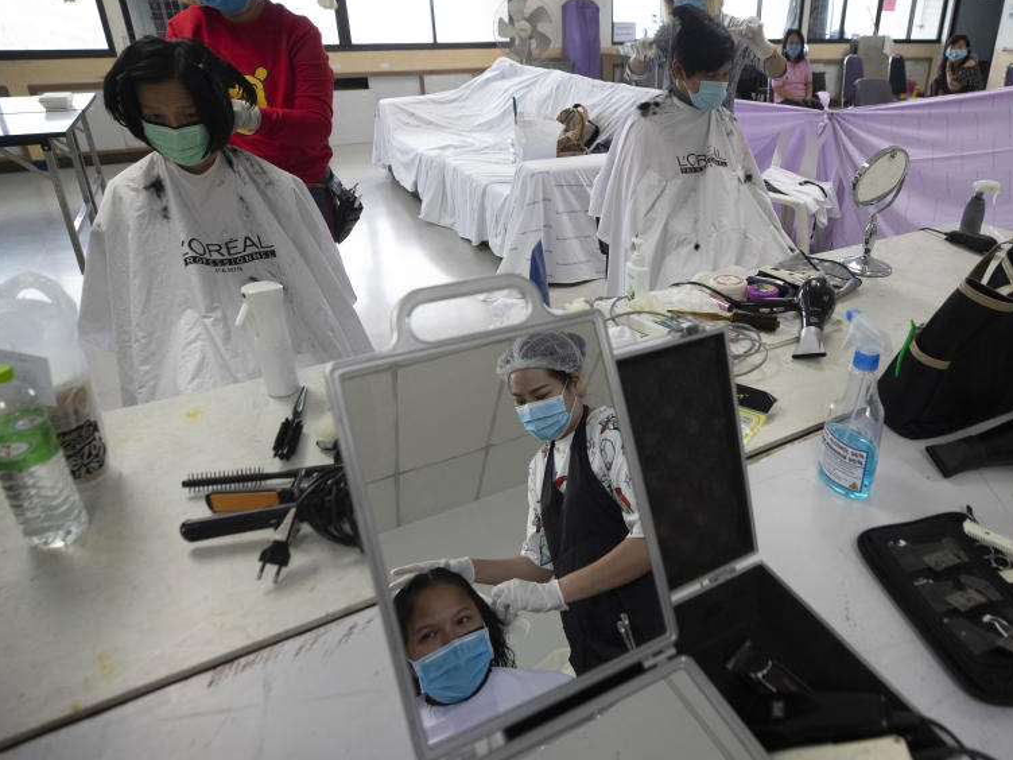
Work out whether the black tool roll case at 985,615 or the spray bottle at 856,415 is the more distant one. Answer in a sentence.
As for the black tool roll case at 985,615 and the spray bottle at 856,415, the farther away is the spray bottle.

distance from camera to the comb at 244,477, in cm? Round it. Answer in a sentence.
Relative to the camera, the comb at 244,477 sits at a depth of 89 centimeters.

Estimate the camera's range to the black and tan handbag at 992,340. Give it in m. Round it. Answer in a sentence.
Measured from the camera, the black and tan handbag at 992,340 is 0.97 meters away.

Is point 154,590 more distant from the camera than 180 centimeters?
nope

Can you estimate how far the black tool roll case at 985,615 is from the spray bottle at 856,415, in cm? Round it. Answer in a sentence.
As the crow flies, the spray bottle at 856,415 to the black tool roll case at 985,615 is 27 centimeters.

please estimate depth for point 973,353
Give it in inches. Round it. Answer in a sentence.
The camera is separated from point 973,353 by 38 inches.

